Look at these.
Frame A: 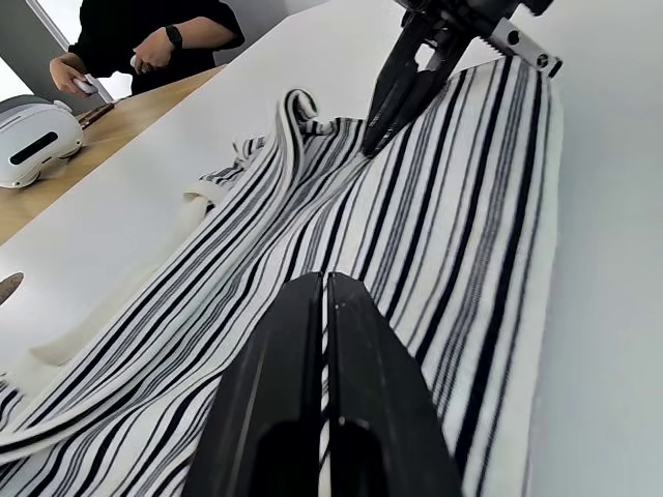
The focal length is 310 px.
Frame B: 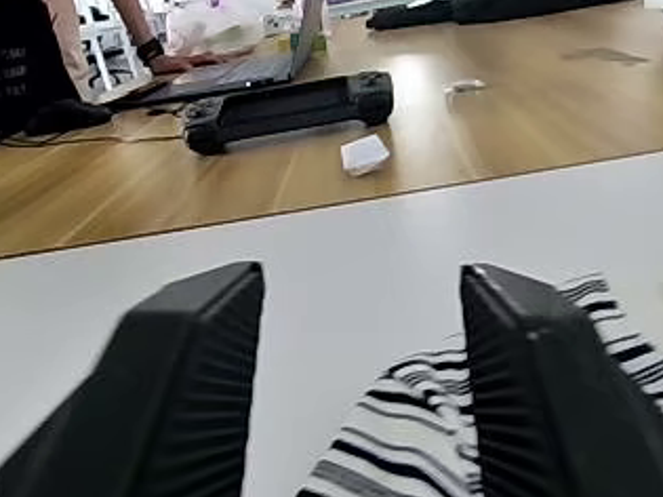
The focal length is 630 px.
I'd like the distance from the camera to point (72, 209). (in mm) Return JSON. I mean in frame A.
{"value_mm": 360}
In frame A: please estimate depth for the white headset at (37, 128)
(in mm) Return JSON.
{"value_mm": 464}
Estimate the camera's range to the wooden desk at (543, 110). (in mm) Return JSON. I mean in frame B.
{"value_mm": 499}
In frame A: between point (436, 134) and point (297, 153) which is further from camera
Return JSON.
{"value": "point (297, 153)"}
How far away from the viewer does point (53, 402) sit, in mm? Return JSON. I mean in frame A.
{"value_mm": 160}
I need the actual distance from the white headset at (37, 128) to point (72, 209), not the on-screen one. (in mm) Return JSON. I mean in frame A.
{"value_mm": 229}
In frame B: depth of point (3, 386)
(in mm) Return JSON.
{"value_mm": 263}
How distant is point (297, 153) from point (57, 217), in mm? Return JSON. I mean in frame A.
{"value_mm": 316}
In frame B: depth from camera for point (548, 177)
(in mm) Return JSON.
{"value_mm": 366}
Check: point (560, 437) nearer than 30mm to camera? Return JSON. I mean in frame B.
{"value": false}
